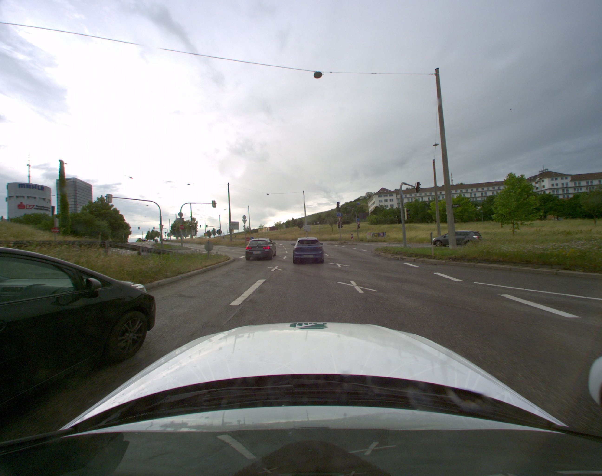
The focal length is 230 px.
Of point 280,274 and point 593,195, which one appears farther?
point 593,195

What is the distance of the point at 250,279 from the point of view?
8387 millimetres

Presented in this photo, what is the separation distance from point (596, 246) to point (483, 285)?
5.75 m

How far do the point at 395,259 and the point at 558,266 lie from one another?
626 cm

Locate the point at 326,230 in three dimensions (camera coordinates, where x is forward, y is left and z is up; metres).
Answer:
(71.24, -6.85, 1.85)

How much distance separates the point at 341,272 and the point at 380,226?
6056 cm

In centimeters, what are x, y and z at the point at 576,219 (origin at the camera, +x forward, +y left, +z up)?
(4516, -5447, 343)

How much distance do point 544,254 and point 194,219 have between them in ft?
272

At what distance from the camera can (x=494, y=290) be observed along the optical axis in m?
6.08

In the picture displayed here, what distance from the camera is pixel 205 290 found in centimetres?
665

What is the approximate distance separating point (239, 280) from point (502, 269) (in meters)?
10.2

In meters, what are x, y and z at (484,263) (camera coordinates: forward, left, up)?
(9.69, -7.70, -1.16)

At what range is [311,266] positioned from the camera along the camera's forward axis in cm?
1157

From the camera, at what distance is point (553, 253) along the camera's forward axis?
28.4ft

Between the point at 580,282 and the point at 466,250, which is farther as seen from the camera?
the point at 466,250

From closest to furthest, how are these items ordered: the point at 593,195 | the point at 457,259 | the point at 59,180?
1. the point at 457,259
2. the point at 59,180
3. the point at 593,195

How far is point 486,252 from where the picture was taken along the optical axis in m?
10.3

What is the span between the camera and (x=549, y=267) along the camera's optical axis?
27.6ft

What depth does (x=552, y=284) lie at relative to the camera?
6579mm

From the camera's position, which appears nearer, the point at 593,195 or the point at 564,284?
the point at 564,284

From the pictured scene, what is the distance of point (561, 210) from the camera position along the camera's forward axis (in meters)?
60.3

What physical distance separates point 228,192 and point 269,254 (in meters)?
33.6

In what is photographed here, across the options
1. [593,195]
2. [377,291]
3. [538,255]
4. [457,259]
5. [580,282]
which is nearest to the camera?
[377,291]
